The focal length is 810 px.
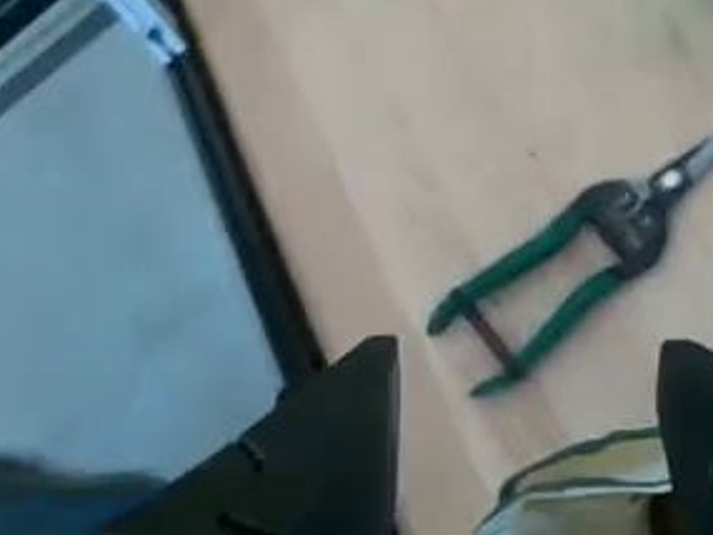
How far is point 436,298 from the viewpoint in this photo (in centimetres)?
40.5

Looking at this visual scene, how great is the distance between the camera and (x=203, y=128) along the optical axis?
49.8 cm

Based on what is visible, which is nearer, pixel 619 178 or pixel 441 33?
pixel 619 178

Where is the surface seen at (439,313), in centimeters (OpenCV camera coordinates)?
(4.1, 2.2, 38.6)

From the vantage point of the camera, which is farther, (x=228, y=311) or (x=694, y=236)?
(x=228, y=311)

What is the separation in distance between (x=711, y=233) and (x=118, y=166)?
148.9 cm

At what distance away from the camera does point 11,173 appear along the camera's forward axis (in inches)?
72.53

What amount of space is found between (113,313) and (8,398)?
30.5 centimetres

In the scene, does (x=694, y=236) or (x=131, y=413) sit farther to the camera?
(x=131, y=413)

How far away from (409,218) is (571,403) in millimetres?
127

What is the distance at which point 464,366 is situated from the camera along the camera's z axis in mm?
392

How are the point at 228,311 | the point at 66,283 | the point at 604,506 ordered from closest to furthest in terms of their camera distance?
1. the point at 604,506
2. the point at 228,311
3. the point at 66,283

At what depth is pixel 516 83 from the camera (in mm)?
403

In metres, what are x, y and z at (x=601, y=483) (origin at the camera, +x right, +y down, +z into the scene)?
(0.071, 0.063, 0.230)

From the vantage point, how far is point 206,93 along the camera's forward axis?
0.506 metres

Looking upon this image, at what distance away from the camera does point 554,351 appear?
0.370 metres

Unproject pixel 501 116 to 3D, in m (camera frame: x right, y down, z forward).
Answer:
(0.075, -0.077, 0.405)

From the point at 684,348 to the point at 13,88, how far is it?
2.000m

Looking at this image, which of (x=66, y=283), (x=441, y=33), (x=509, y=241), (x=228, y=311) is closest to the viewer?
(x=509, y=241)

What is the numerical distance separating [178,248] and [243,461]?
1532 millimetres

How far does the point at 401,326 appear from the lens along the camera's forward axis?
16.24 inches

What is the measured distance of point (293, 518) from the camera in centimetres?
6.3

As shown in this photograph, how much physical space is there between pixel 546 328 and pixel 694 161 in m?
0.100
